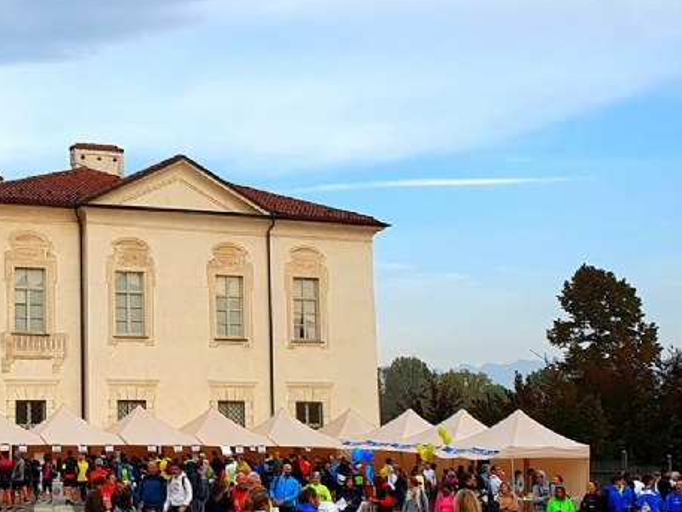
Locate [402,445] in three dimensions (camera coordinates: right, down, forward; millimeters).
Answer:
(1589, 5046, 35275)

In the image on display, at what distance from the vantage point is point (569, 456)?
31847mm

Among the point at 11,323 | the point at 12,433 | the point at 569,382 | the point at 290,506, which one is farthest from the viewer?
the point at 569,382

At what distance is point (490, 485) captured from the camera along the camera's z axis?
1035 inches

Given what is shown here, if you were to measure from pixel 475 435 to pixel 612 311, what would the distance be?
45.5 m

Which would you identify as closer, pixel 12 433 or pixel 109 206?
pixel 12 433

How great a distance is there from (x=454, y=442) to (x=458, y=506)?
22.9 meters

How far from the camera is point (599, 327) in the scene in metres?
77.4

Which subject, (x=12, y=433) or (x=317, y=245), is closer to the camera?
(x=12, y=433)

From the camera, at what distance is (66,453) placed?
38389 mm

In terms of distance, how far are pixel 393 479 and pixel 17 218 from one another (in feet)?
65.9

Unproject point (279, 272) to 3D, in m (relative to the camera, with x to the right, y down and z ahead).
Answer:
(-2.15, 0.57, 45.89)

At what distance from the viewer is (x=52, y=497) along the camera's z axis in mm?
35140

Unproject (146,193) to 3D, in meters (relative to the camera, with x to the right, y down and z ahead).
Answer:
(-6.50, -2.13, 43.73)

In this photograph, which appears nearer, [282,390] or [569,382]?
[282,390]

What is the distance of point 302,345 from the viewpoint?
45651 mm

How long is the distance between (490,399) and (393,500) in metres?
36.9

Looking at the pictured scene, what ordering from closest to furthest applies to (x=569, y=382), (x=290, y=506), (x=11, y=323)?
1. (x=290, y=506)
2. (x=11, y=323)
3. (x=569, y=382)

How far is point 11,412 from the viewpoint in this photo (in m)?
40.3

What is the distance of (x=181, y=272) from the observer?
144 ft

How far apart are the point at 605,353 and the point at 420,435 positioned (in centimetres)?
3792

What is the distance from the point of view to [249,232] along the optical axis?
45463mm

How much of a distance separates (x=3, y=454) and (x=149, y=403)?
855cm
